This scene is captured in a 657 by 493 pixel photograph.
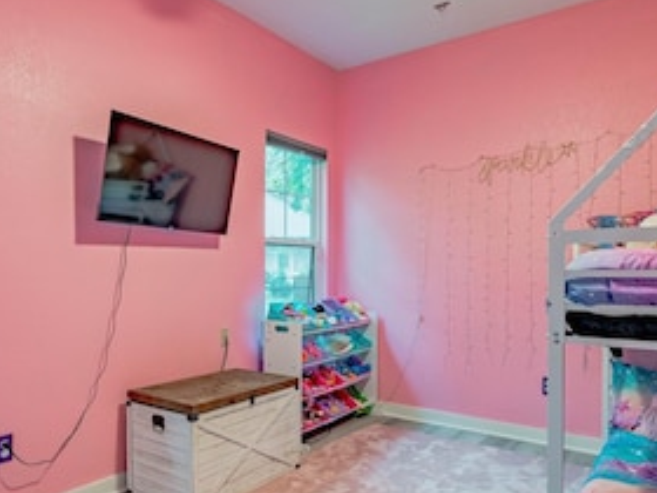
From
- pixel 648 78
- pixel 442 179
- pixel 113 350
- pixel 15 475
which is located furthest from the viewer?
pixel 442 179

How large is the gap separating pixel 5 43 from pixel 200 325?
5.31 ft

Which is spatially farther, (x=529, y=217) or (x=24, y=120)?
(x=529, y=217)

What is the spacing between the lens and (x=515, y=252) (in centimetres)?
349

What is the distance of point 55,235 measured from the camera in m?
2.21

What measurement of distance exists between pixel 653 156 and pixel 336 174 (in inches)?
80.2

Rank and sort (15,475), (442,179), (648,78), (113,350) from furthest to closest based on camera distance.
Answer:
(442,179), (648,78), (113,350), (15,475)

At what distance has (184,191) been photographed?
2670 millimetres

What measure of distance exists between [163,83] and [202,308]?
4.03ft

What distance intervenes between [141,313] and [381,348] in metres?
1.99

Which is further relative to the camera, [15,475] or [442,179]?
[442,179]

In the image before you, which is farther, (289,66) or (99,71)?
(289,66)

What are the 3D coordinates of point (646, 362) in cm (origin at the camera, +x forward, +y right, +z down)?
(297, 168, 66)

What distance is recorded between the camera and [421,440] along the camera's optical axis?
3.31 meters

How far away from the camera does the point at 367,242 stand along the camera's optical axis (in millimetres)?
4097

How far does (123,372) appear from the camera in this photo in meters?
2.45

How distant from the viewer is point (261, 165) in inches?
135

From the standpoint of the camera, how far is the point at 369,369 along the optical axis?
389cm

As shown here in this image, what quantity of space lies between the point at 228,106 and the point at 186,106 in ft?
1.17

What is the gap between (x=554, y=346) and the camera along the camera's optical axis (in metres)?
1.60

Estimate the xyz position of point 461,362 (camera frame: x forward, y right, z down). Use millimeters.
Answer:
(3639, 874, 828)

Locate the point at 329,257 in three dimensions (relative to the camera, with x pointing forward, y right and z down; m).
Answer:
(4.20, -0.03, 0.12)

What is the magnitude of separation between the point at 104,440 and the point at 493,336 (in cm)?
248
